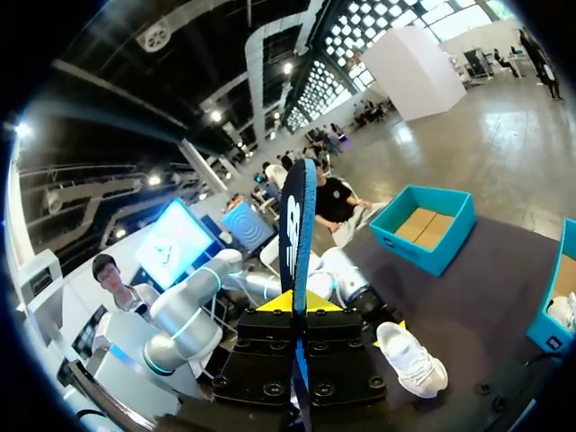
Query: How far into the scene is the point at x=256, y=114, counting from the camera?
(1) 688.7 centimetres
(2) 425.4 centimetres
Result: 1
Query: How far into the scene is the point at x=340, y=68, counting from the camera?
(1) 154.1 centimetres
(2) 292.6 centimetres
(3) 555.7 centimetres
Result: 3
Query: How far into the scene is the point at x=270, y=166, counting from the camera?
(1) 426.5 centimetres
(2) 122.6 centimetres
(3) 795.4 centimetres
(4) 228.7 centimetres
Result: 1
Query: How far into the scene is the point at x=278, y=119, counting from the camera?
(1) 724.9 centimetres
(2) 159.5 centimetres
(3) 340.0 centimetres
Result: 1
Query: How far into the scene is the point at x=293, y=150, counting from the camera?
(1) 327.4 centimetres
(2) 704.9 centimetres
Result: 2
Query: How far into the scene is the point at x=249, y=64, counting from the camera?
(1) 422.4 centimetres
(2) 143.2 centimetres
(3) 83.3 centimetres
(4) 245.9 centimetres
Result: 1
